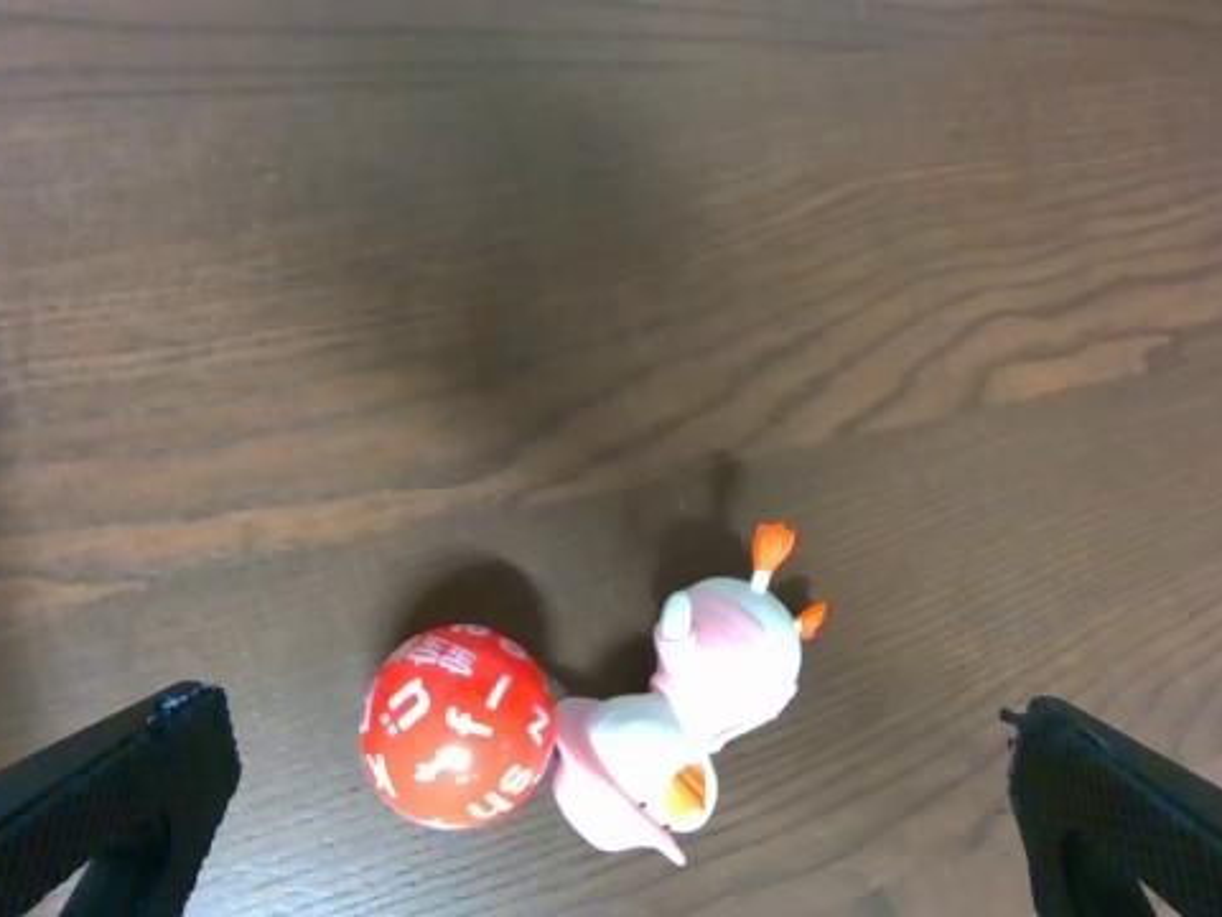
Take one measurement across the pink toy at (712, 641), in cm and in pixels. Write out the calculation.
Real size ≈ 12.7 cm
Edges: (586, 837), (787, 527)
Size in the image = sqrt((787 - 586)^2 + (837 - 527)^2) = 369 px
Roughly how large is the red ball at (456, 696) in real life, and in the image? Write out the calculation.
Real size ≈ 6.1 cm
Edges: (456, 625), (456, 826)
Size in the image = 826 - 625 = 201 px
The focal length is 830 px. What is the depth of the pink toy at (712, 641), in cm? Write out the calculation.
Distance from the camera = focal length * real size / size in the image = 830 * 12.7 / 369 = 28.6 cm
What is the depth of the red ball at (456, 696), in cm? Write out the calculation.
Distance from the camera = focal length * real size / size in the image = 830 * 6.1 / 201 = 25.2 cm
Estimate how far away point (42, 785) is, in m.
0.070
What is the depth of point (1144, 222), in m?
0.437
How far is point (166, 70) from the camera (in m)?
0.336
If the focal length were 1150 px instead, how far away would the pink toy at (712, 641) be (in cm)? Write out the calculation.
Distance from the camera = focal length * real size / size in the image = 1150 * 12.7 / 369 = 39.6 cm
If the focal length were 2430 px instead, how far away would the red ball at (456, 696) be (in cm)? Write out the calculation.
Distance from the camera = focal length * real size / size in the image = 2430 * 6.1 / 201 = 73.7 cm
